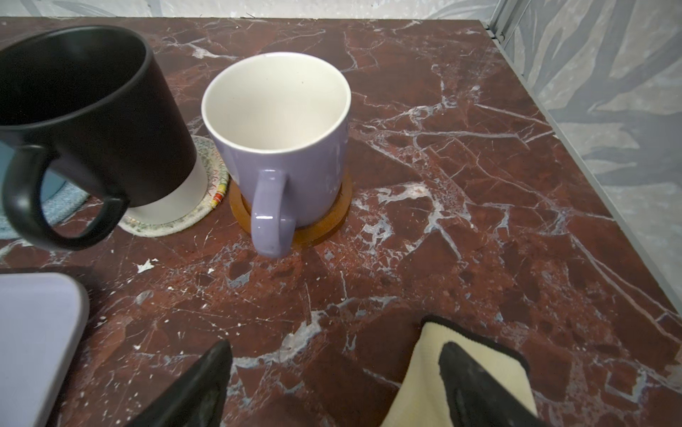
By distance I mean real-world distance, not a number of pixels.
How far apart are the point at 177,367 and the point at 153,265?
7.6cm

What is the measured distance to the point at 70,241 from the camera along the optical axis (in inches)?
5.03

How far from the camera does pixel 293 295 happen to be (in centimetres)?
18.0

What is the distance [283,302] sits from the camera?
0.581 feet

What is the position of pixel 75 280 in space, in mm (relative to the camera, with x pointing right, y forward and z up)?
(-181, 169, -43)

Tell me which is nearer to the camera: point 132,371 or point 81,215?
point 132,371

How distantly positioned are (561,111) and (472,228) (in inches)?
11.21

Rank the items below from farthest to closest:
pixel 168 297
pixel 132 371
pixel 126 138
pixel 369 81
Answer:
1. pixel 369 81
2. pixel 168 297
3. pixel 132 371
4. pixel 126 138

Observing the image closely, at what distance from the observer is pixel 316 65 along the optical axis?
0.521 ft

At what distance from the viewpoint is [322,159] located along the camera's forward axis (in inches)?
5.40

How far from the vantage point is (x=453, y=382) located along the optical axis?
0.08 meters

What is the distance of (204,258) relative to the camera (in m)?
0.19

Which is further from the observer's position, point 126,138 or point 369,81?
point 369,81

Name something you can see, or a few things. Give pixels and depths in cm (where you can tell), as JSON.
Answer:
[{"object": "smooth amber-brown coaster", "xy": [324, 225], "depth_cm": 19.6}, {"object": "coiled rope coaster", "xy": [206, 206]}]

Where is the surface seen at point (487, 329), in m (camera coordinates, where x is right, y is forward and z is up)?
(0.111, 0.170, -0.076)

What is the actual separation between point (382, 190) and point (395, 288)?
8.6 cm

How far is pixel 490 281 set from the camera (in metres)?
0.19

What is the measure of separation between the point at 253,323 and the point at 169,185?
110 millimetres
